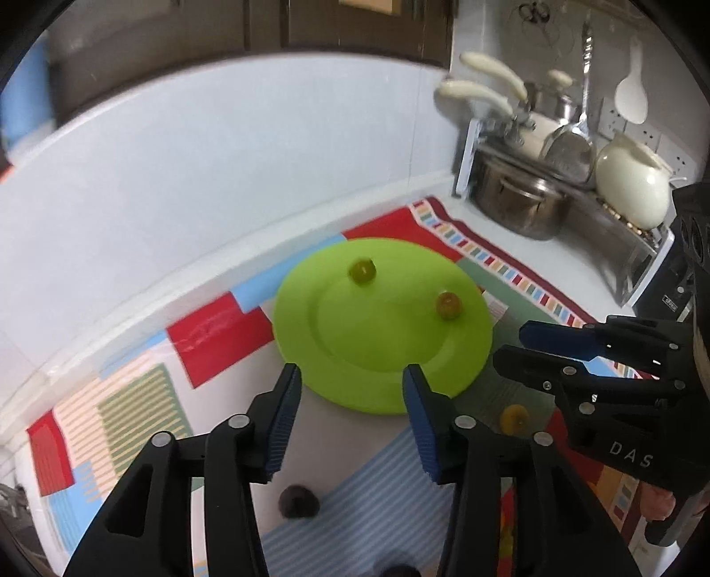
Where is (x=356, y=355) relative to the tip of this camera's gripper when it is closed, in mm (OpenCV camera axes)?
(5, 15, 114)

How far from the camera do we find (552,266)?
0.357 meters

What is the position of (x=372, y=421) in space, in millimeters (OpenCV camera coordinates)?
(17, 98, 207)

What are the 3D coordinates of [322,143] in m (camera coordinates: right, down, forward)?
(-0.032, -0.176, 0.267)

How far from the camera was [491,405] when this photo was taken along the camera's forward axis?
21.2 cm

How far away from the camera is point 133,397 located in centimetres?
19.9

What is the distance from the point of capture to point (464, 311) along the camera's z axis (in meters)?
0.269

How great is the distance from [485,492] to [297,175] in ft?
1.002

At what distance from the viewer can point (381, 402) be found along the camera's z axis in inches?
7.94

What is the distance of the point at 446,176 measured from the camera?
450 millimetres

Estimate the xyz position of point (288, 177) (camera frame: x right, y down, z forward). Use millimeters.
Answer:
(-68, -134, 267)

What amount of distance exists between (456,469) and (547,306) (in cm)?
33.0

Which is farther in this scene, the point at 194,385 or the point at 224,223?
the point at 224,223

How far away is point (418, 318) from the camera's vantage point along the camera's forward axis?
0.898 feet

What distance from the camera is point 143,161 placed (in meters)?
0.153

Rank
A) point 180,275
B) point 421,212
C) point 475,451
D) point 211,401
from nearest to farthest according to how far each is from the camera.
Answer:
point 475,451, point 211,401, point 180,275, point 421,212

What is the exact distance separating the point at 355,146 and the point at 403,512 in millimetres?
376

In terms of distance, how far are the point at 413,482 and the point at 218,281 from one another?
0.869 ft

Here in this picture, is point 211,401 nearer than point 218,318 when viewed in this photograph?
Yes

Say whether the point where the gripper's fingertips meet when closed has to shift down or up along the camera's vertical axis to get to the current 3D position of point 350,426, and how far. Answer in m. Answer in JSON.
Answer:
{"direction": "down", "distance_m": 0.067}

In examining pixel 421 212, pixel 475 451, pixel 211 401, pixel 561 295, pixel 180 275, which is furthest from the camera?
pixel 421 212

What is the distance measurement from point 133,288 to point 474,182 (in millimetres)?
559

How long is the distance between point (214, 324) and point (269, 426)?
216 millimetres

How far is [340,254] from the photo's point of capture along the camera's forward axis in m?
0.321

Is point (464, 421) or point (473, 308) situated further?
point (473, 308)

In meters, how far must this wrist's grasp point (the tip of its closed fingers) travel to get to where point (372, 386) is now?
0.095

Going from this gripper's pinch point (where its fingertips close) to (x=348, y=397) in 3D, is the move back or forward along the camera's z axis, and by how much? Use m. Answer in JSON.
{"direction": "forward", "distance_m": 0.074}
